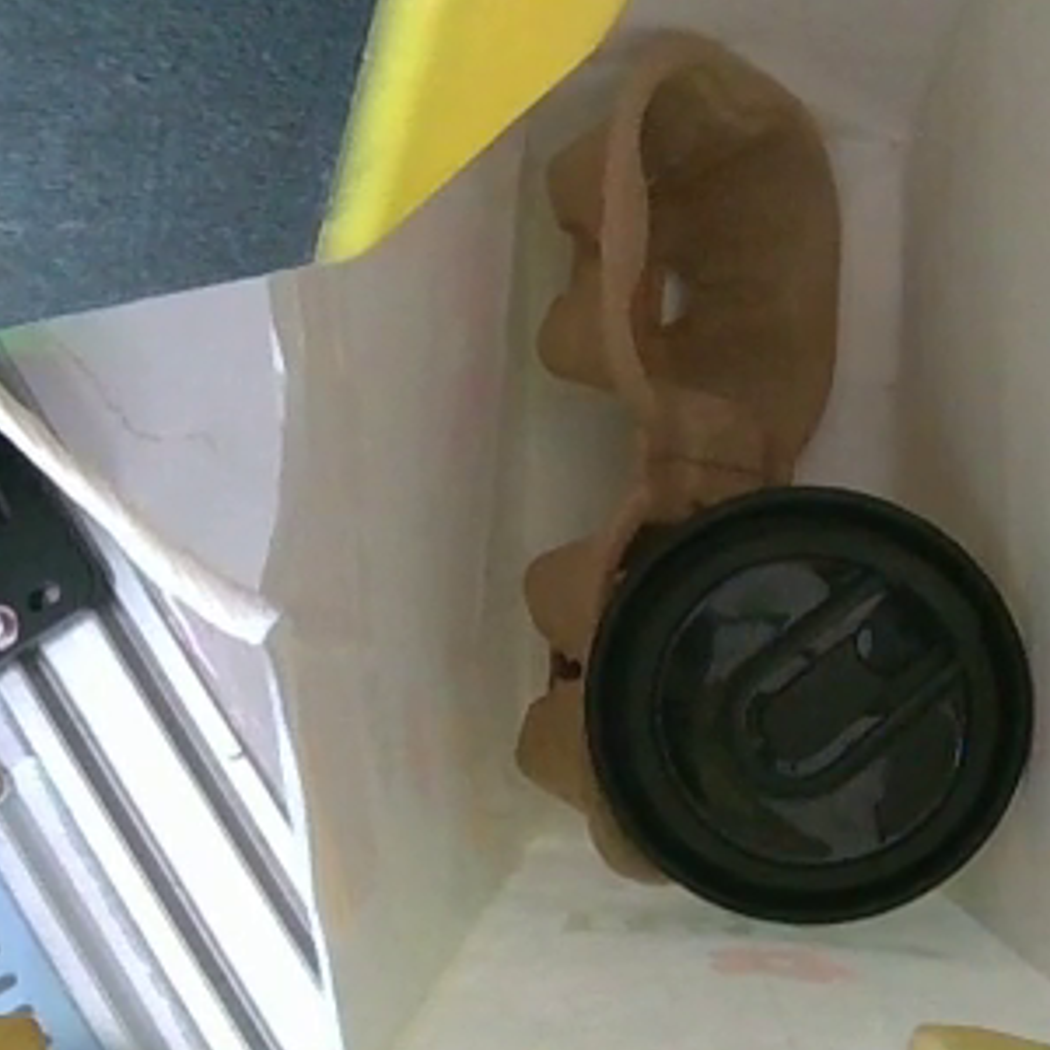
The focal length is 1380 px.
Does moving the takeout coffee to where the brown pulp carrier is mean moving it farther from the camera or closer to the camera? farther
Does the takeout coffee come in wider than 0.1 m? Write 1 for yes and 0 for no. 0
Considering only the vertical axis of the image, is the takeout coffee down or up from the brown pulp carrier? down
